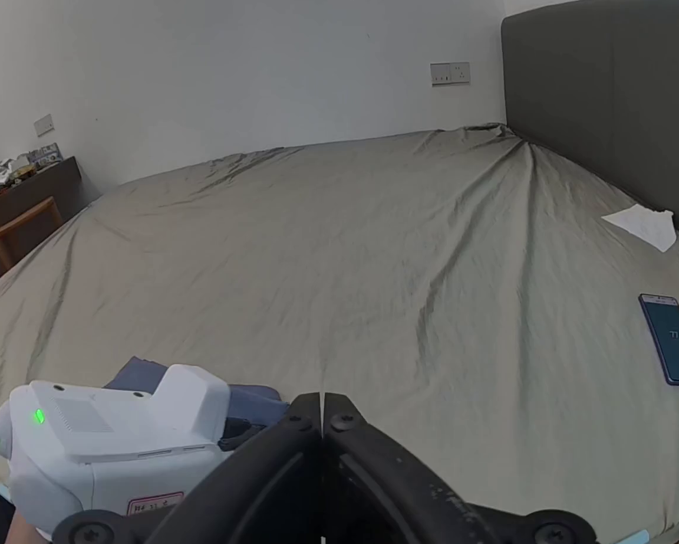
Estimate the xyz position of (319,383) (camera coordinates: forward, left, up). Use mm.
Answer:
(367, 22, -127)

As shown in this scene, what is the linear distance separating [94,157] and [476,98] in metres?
1.974

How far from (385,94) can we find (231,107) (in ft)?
2.251

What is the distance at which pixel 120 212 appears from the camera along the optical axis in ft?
3.516

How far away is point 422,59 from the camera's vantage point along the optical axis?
1197 mm

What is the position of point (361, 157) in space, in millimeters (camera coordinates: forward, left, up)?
(1117, -79, 396)

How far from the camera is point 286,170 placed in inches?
44.13

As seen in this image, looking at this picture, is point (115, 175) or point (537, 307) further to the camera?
point (115, 175)

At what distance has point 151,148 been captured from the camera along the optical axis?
56.11 inches

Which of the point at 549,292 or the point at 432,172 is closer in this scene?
the point at 549,292

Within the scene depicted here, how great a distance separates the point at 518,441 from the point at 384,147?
1142 millimetres

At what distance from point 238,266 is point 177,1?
4.446 ft

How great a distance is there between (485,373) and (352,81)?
1306mm

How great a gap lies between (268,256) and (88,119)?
1577mm

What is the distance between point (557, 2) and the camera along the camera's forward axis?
0.694 m

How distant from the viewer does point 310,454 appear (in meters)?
0.081

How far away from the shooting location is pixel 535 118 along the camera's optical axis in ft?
3.325

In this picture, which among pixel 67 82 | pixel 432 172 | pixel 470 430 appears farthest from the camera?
pixel 67 82

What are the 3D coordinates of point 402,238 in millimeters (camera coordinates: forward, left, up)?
(613, -117, 62)

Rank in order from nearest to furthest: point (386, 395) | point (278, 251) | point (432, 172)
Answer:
1. point (386, 395)
2. point (278, 251)
3. point (432, 172)

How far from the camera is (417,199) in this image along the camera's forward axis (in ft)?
2.464

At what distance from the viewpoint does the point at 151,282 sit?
0.603 metres

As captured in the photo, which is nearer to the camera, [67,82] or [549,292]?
[549,292]
